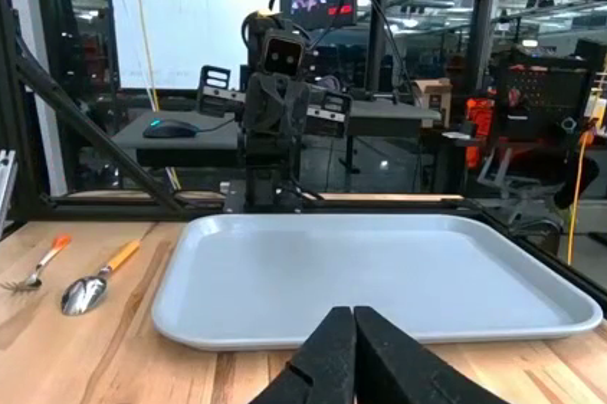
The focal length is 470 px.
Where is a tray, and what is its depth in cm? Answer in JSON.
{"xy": [266, 268], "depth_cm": 58.7}
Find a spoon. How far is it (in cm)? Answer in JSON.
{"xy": [84, 294], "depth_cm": 48.7}
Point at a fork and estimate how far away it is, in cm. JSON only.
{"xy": [30, 285], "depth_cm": 51.7}
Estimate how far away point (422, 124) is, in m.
1.15
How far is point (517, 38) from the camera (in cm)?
342.1
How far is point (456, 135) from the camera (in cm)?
234.7
